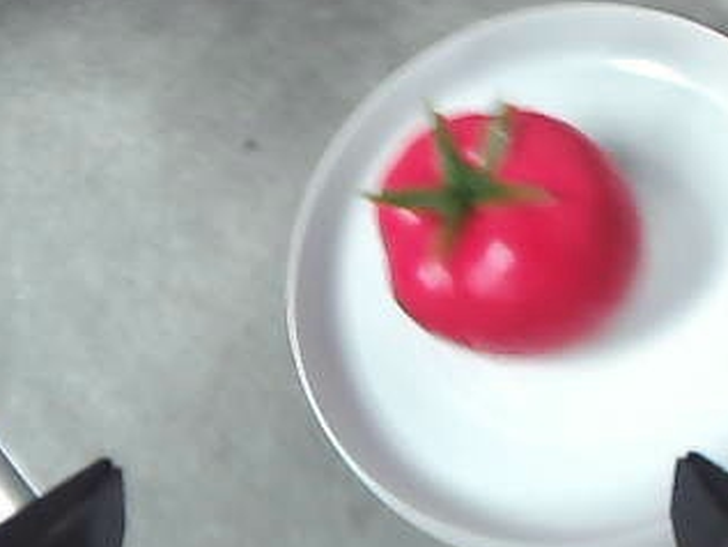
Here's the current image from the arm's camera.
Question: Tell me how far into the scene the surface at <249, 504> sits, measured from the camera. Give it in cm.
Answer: 36.6 cm

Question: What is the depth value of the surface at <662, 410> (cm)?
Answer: 31.9 cm

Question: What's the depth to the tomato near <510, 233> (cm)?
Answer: 29.1 cm

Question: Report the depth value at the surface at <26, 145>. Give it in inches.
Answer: 18.1 in

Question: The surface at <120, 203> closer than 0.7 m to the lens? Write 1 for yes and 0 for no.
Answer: 1

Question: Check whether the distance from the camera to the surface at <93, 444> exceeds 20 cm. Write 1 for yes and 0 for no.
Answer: 1

